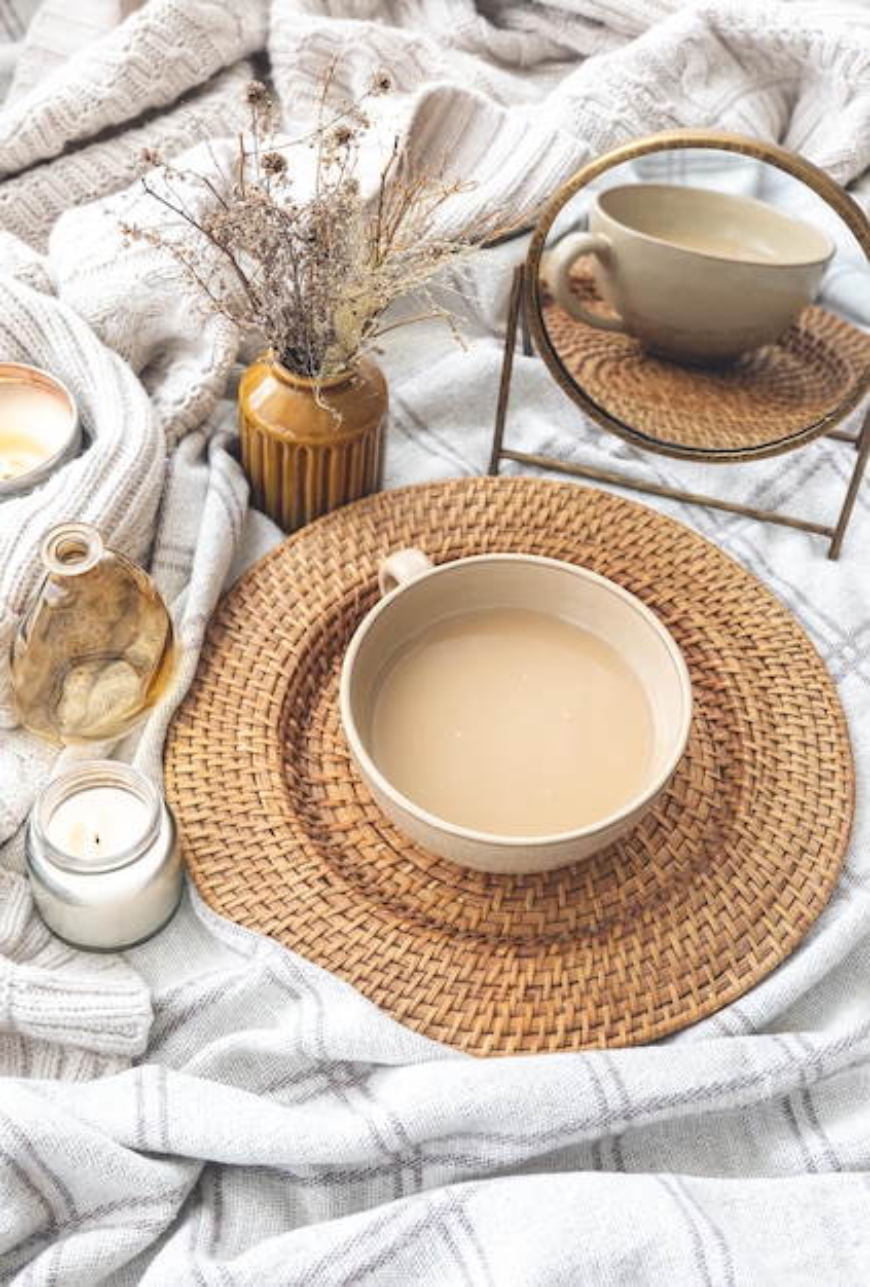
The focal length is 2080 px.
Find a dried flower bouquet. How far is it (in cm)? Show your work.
Pixel: (315, 233)
Edge pixels: (126, 229), (517, 229)
Size in pixels = 517 - 126 = 391 px
True size ≈ 17.4 cm
Distance from the camera = focal length * true size / size in pixels = 2080 * 17.4 / 391 = 92.6 cm
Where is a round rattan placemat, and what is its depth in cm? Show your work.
Pixel: (517, 928)
Edge pixels: (171, 730), (844, 841)
Size in pixels = sqrt((844 - 171)^2 + (841 - 730)^2) = 682 px
True size ≈ 29.2 cm
Distance from the camera = focal length * true size / size in pixels = 2080 * 29.2 / 682 = 89.1 cm
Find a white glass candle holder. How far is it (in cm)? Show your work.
Pixel: (103, 858)
Edge pixels: (93, 761), (114, 950)
Size in pixels = sqrt((114 - 93)^2 + (950 - 761)^2) = 190 px
True size ≈ 7.8 cm
Distance from the camera = focal length * true size / size in pixels = 2080 * 7.8 / 190 = 85.4 cm
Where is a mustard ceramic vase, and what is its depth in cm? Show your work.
Pixel: (311, 438)
Edge pixels: (268, 515), (363, 356)
Size in pixels = sqrt((363 - 268)^2 + (515 - 356)^2) = 185 px
True size ≈ 8.6 cm
Distance from the camera = focal length * true size / size in pixels = 2080 * 8.6 / 185 = 96.7 cm
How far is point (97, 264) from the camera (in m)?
1.017
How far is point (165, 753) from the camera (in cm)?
91.0
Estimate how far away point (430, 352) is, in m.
1.101
